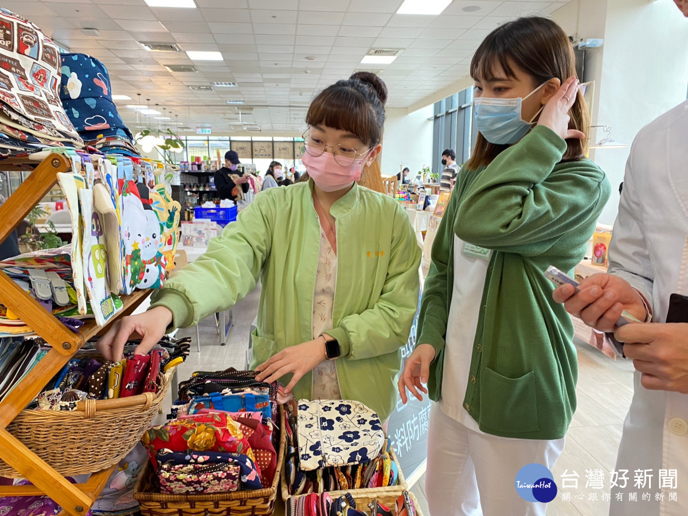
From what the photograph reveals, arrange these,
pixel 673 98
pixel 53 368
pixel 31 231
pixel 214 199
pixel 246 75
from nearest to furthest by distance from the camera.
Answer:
1. pixel 53 368
2. pixel 31 231
3. pixel 673 98
4. pixel 214 199
5. pixel 246 75

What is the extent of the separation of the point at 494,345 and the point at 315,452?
0.50 meters

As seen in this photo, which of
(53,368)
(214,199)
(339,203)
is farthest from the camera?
(214,199)

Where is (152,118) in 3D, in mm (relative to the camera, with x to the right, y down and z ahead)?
(-8236, -5989, 19453)

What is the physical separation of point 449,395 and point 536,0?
7.33 meters

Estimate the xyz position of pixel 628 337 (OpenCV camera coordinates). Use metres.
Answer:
(0.47, 0.13, 0.75)

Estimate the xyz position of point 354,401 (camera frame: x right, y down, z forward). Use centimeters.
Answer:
(3, 39, 122)

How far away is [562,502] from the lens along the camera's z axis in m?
2.13

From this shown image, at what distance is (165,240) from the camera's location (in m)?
1.03

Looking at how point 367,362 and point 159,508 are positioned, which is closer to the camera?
point 159,508

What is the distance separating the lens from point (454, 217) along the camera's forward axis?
1347 millimetres

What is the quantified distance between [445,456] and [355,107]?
3.31ft

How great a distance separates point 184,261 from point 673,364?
3.02m

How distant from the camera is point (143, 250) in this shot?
90 cm

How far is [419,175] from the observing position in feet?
44.4

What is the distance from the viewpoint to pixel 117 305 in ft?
2.64

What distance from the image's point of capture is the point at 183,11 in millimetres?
6941

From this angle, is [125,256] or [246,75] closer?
[125,256]

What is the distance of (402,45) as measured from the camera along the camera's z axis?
8852 mm

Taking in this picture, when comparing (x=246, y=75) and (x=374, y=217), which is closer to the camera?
(x=374, y=217)

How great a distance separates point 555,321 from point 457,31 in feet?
26.7

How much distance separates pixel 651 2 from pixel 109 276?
786 cm

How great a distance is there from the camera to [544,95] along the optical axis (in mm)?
1113
